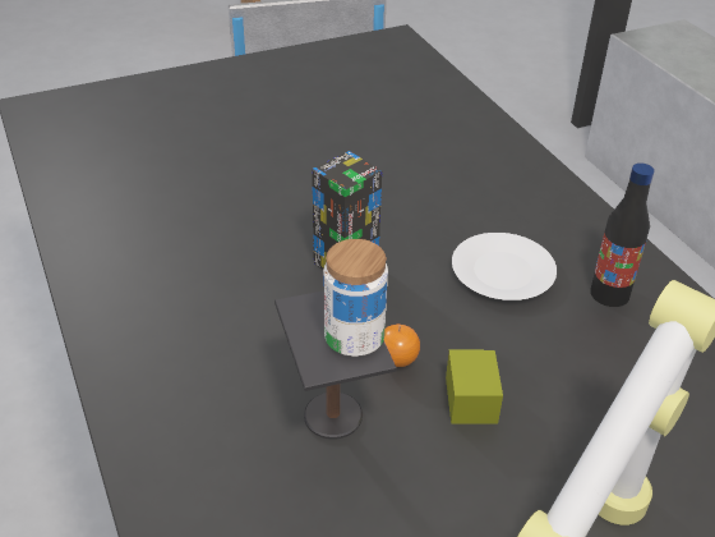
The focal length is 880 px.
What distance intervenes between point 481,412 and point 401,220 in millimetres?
446

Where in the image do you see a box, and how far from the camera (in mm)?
(345, 203), 1254 mm

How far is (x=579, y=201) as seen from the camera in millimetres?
1536

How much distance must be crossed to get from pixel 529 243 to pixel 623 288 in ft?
0.59

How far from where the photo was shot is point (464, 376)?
1.14 m

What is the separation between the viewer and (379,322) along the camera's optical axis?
1.00 meters

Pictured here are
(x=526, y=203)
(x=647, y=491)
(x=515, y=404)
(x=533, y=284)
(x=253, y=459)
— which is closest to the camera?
(x=647, y=491)

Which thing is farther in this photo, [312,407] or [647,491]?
[312,407]

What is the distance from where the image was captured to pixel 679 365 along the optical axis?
86.9 cm

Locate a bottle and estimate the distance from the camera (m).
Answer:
(623, 242), 1.250 m

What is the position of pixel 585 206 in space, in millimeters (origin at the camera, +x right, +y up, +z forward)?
(397, 108, 1524)

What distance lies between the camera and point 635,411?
0.86m

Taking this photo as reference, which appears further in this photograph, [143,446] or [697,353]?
[697,353]

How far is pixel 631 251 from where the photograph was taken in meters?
1.26

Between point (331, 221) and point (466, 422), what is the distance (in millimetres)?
359

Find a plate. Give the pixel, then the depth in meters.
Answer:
(504, 266), 1.391 meters

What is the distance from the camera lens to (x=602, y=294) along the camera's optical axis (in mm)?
1324

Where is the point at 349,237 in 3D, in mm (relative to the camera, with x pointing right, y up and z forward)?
(-12, 46, 1301)

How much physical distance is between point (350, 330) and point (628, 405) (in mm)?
311

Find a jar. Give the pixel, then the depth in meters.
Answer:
(355,297), 0.961 meters

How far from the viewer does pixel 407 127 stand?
1714mm
